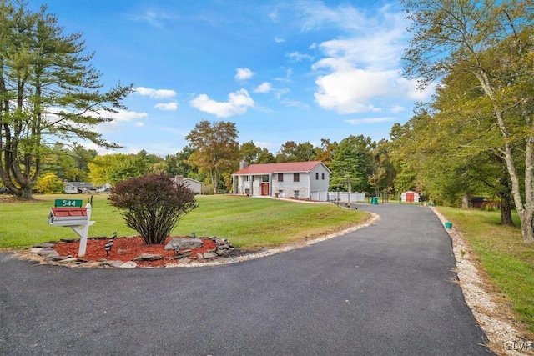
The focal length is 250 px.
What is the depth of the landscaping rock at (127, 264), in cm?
516.8
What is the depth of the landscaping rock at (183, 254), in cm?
597.7
